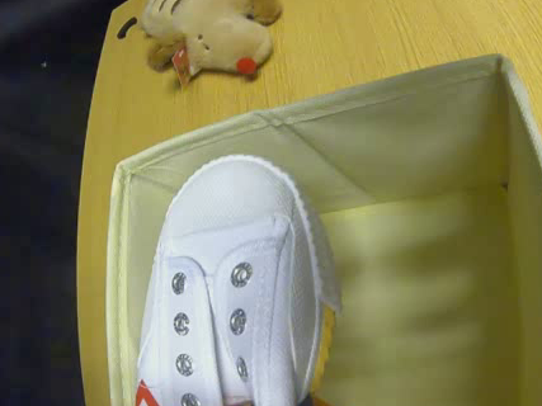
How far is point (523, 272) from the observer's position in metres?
0.225

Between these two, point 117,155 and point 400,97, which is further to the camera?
point 117,155

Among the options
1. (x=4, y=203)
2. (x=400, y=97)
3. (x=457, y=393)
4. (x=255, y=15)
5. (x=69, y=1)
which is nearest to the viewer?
(x=400, y=97)

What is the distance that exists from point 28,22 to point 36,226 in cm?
54.0

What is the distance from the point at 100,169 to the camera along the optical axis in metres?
0.538

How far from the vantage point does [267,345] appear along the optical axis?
12.8 cm

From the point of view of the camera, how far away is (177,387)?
0.138 metres

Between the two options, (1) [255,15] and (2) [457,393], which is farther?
(1) [255,15]

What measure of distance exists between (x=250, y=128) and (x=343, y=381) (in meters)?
0.231

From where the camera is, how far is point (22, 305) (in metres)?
0.794

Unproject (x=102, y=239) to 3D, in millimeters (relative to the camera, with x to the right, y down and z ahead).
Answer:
(-214, 49, 496)

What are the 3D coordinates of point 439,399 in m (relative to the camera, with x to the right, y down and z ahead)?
(0.121, 0.158, 0.248)

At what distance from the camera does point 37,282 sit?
32.98 inches

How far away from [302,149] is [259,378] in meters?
0.130

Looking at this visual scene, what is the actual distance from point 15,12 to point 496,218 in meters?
0.943

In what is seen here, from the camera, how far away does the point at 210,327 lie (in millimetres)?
142

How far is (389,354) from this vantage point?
279mm
